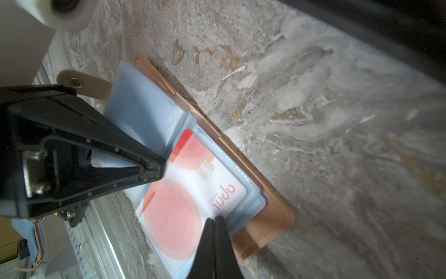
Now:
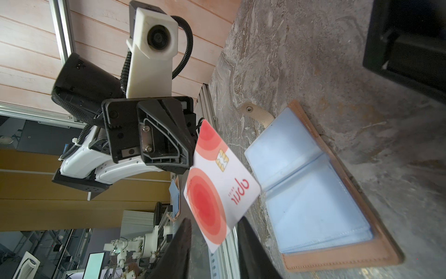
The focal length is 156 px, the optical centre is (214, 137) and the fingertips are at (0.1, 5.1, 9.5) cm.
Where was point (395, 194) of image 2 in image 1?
[262, 160]
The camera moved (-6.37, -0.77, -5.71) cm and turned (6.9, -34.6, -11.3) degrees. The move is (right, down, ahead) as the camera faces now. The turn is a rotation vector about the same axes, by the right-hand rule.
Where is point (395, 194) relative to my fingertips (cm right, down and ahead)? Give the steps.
Same point in image 1: (262, 160)
Lens distortion: small, but non-square pixels can throw off triangulation
Depth ≈ 11.2 cm
Right of the camera ≈ 13.1 cm
Down from the camera ≈ 3.8 cm
From the fingertips = (right, down, depth) − fingertips = (13.1, 3.8, 11.2) − (0.1, 5.1, 9.5) = (13.0, -1.3, 1.7) cm
If I closed now, would that point be between the fingertips? no
